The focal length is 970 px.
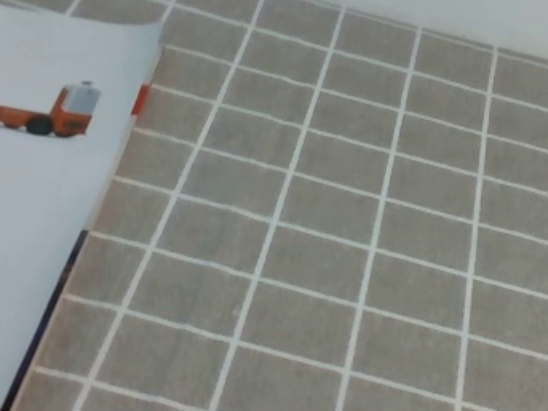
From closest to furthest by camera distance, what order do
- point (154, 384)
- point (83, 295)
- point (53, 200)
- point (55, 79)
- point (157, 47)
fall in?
point (154, 384), point (83, 295), point (53, 200), point (55, 79), point (157, 47)

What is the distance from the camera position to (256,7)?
1.918 feet

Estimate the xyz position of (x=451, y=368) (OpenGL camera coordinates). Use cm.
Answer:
(7.5, -6.9, -40.4)

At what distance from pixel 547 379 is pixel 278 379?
11.8cm

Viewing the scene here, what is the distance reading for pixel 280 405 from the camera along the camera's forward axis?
37.5 cm

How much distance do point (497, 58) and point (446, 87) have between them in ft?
0.165

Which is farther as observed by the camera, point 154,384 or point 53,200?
point 53,200

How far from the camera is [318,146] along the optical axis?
0.501 m

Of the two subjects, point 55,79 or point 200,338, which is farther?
point 55,79

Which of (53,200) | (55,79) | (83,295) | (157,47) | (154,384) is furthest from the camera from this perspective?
(157,47)

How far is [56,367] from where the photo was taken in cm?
37.2

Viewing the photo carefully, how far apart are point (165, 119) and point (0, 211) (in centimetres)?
10.4

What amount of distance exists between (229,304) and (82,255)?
66 millimetres

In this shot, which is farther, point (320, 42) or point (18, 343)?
point (320, 42)

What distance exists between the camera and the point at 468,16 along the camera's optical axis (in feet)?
1.935

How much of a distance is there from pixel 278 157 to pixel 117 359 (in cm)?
15.1

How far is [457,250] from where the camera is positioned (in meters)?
0.459

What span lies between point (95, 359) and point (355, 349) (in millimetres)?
107

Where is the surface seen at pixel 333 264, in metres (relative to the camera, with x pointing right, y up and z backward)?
(0.027, -0.027, -0.438)

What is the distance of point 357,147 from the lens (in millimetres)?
505

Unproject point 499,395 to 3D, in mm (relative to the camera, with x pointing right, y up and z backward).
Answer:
(94, -79, -397)

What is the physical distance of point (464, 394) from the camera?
0.394 m

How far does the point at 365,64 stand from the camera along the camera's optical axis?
1.840ft
